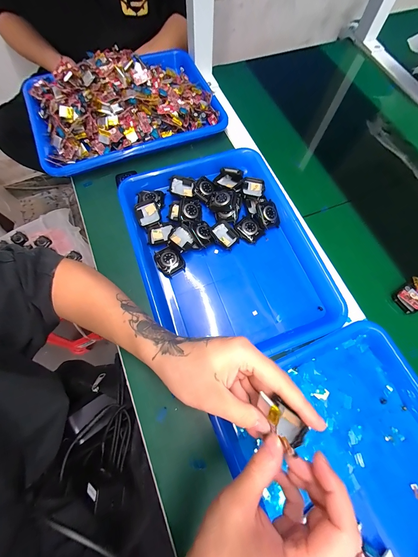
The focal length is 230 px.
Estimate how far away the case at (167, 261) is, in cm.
34.9
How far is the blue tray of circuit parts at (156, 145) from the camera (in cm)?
43.9
